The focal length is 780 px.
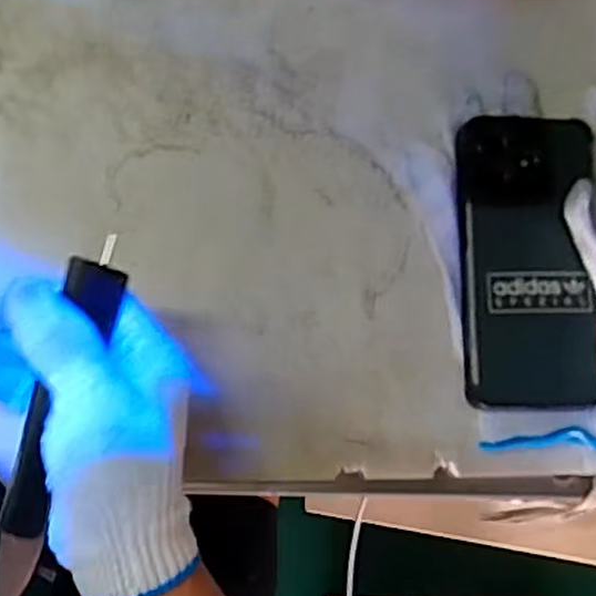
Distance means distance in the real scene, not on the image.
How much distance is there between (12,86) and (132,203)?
0.087m

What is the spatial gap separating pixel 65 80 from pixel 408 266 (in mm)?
216

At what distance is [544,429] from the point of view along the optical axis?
1.535 ft

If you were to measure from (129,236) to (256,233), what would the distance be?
0.073m

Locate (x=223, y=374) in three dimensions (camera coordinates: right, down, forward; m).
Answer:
(-0.041, 0.042, 0.423)

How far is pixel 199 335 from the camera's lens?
1.390ft

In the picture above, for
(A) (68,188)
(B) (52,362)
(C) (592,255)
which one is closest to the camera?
(B) (52,362)

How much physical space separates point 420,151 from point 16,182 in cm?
22.9

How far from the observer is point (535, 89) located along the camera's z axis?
1.674ft

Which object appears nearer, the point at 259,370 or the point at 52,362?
the point at 52,362

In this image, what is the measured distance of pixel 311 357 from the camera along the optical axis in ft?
1.454

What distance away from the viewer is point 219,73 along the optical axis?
457 mm

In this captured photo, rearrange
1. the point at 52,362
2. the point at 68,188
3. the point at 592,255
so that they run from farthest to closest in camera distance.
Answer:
the point at 592,255 → the point at 68,188 → the point at 52,362

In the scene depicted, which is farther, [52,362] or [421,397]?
[421,397]

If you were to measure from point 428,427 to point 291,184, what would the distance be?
15.8cm

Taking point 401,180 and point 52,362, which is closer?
point 52,362

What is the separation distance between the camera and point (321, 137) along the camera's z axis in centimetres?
47.0

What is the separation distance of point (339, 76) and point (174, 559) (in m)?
0.294

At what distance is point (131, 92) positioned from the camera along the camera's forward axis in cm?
43.8

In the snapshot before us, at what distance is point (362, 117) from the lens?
18.90 inches

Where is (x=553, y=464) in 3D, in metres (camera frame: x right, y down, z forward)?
(0.151, 0.102, 0.490)

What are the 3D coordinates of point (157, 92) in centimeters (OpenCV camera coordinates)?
(-7.9, -11.2, 44.3)

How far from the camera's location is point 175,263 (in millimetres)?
427
